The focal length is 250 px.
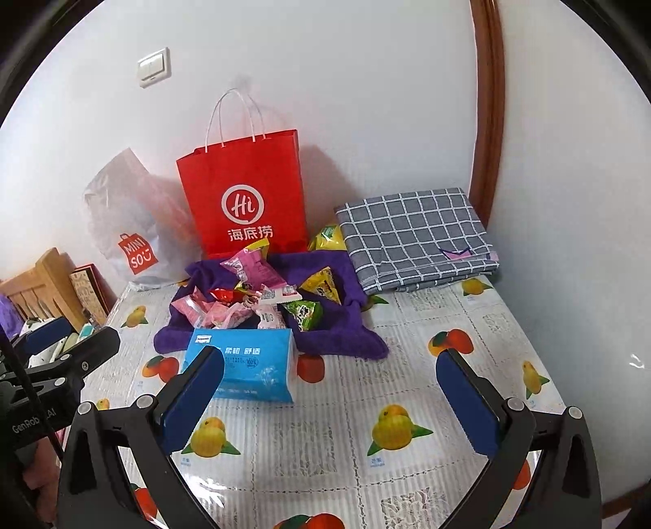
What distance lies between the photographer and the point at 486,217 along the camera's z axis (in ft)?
1.949

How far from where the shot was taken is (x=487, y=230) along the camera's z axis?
2.005 feet

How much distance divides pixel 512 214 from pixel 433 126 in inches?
11.53

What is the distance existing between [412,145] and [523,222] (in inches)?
13.01

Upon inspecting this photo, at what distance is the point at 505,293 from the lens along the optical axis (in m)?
0.561

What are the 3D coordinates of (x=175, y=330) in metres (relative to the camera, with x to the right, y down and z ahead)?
(-0.262, 0.091, 0.358)

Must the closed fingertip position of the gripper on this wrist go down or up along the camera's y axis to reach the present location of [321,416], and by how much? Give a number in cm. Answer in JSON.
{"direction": "down", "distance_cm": 14.5}

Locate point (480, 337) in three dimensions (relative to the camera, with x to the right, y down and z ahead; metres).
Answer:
(0.253, 0.103, 0.361)

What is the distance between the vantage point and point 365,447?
252 mm

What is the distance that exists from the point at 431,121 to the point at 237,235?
1.707 ft

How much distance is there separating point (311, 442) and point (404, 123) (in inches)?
25.04

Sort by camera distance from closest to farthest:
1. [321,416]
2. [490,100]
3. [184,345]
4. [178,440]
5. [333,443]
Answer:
[178,440]
[333,443]
[321,416]
[184,345]
[490,100]

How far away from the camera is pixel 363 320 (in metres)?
0.412

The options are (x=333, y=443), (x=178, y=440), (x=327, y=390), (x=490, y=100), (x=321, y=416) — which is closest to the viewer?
(x=178, y=440)

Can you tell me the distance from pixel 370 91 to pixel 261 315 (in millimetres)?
513

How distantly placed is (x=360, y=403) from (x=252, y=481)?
6.99 inches

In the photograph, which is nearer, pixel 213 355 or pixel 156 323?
pixel 213 355

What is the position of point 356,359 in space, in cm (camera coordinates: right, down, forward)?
(3.8, 12.1, 35.7)

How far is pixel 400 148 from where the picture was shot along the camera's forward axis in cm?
52.5

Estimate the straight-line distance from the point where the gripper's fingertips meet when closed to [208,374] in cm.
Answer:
6.5

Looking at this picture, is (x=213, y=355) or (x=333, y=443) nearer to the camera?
(x=213, y=355)

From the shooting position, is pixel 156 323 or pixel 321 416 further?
pixel 156 323

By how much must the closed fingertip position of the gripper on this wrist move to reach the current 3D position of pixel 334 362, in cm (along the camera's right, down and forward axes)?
(0.4, 8.9, 22.5)

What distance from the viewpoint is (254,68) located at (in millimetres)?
375

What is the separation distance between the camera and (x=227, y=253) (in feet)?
1.672

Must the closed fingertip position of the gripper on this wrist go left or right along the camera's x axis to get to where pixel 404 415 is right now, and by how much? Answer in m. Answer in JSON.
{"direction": "right", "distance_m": 0.095}

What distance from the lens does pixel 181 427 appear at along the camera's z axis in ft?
0.211
